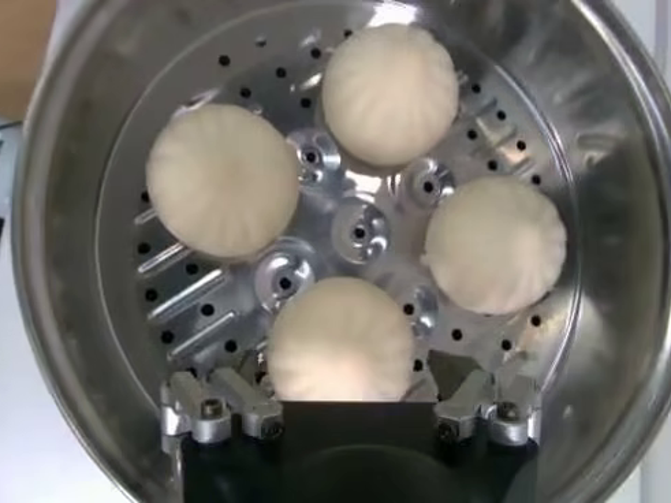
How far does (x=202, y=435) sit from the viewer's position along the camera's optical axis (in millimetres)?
137

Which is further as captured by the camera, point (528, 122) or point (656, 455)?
point (656, 455)

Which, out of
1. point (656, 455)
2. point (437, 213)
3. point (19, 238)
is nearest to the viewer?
point (19, 238)

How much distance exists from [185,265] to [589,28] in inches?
9.22

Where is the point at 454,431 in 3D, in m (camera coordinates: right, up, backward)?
(0.038, -0.057, -0.142)

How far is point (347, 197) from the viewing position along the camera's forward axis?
0.842 ft

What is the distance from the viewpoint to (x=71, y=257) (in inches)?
7.59

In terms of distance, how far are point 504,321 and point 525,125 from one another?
0.393ft

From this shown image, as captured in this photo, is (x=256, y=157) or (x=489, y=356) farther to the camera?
(x=489, y=356)

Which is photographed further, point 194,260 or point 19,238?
point 194,260

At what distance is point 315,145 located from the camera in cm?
25.9

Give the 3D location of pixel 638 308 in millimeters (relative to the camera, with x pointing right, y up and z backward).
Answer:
(143, -27, -213)

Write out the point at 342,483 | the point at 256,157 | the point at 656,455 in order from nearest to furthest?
the point at 342,483 → the point at 256,157 → the point at 656,455

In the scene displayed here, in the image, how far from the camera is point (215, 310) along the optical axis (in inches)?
9.34

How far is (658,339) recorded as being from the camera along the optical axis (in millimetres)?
198

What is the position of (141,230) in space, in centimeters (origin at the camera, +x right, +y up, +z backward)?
(-10.4, 1.1, -23.7)

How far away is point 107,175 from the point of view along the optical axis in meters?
0.227

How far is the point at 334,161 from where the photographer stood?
25.9 cm

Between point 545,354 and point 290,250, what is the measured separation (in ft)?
0.527

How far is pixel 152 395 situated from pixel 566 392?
21.8 cm

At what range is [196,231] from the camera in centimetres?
21.1

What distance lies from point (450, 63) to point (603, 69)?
0.074 metres

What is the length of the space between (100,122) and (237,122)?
0.217ft
